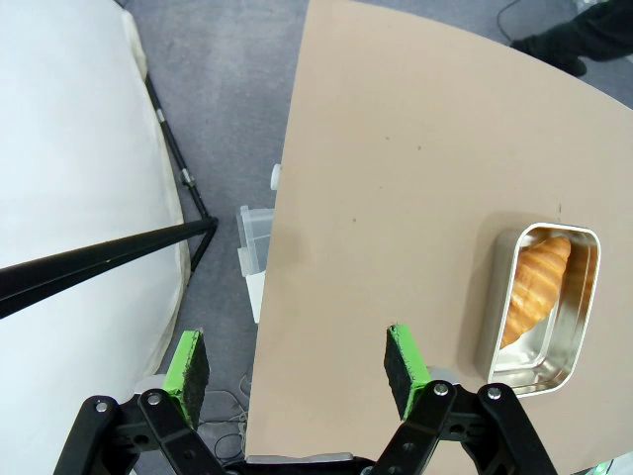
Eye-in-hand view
Which is at less depth: point (322, 235) or point (38, 446)?
Point (322, 235)

From where this photo was taken, how far away is point (96, 217)? (in mm)
Roughly 685 mm

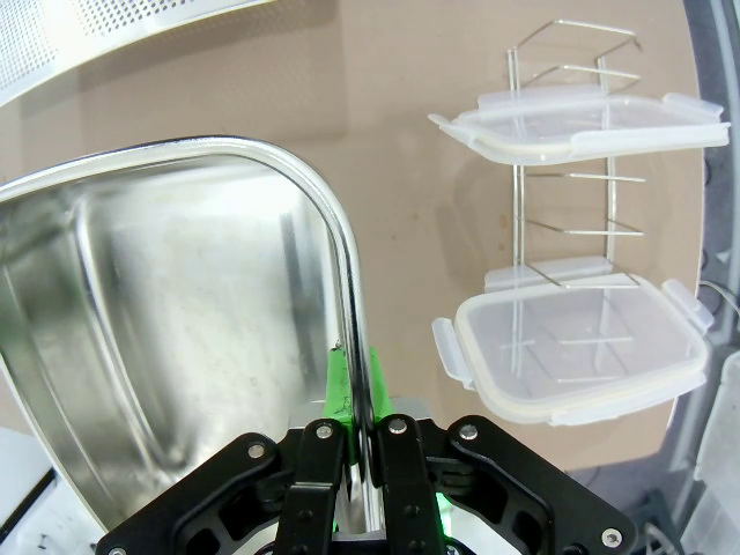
Which is at less depth: point (406, 357) or point (697, 330)?
Point (697, 330)

From where this photo was taken, how far away is point (570, 53)? (in mm)
Roughly 307 mm

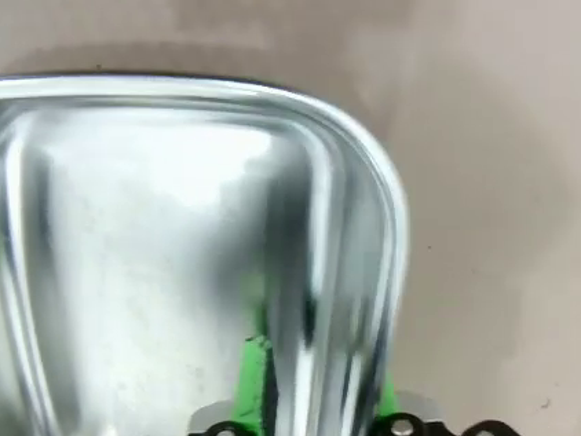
Which is at less depth: point (124, 373) or point (508, 3)?
Point (508, 3)

From where this photo was taken, how far away is point (41, 125)? (in mm)
Roughly 142 mm

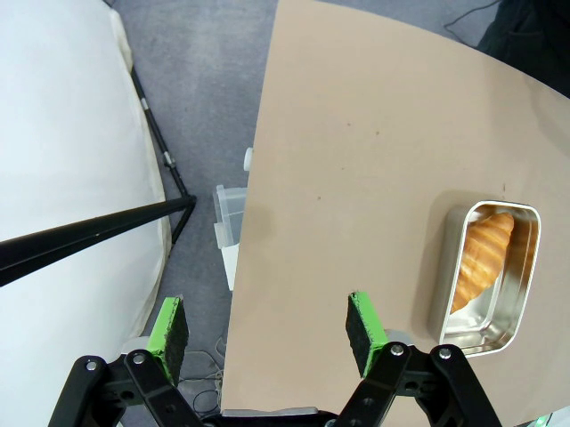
Which is at less depth: point (365, 124) or point (200, 171)?
Point (365, 124)

From where this photo was taken, how far away is point (312, 308)? (in mm)
Roughly 355 mm

